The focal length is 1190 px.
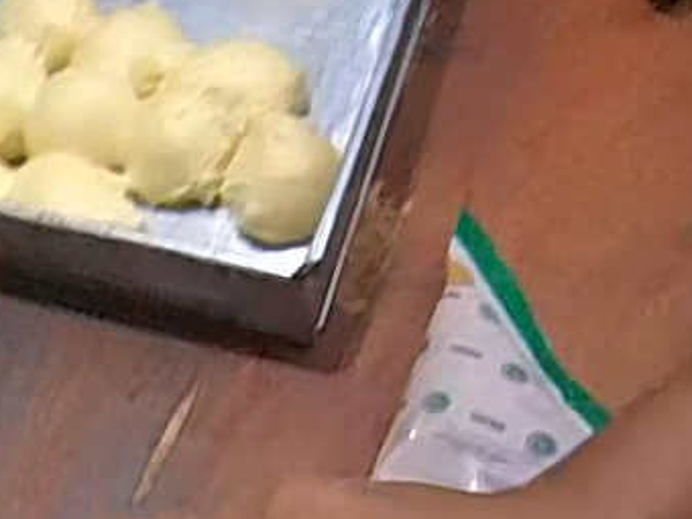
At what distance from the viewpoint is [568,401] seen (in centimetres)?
45.6

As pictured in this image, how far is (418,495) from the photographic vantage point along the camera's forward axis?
0.905ft

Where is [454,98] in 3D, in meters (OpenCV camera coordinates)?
(0.054, -0.079, 0.588)

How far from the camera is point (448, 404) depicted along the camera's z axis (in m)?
0.454

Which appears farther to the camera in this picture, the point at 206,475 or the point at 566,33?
the point at 566,33

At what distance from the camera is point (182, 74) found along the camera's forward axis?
56.0 cm

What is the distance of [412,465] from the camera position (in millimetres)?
442

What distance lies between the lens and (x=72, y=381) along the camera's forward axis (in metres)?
0.503

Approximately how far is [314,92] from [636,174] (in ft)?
0.516

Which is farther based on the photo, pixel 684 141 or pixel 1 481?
pixel 684 141

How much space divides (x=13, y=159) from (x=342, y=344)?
0.599 ft

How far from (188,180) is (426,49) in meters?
0.146

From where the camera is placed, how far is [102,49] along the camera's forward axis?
0.570m

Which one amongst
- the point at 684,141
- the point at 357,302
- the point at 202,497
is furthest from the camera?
the point at 684,141

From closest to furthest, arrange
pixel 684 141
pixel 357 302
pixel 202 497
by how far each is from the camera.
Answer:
pixel 202 497 → pixel 357 302 → pixel 684 141

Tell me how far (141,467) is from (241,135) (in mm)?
158

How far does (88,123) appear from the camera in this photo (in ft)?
1.809

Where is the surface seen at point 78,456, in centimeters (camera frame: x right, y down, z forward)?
(-11.0, 8.1, 48.7)

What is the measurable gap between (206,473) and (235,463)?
12mm

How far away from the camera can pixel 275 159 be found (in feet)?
1.689

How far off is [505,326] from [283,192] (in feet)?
0.369

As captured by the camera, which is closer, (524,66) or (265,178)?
(265,178)

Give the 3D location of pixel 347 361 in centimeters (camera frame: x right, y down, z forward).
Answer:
(0.0, 4.2, 50.1)
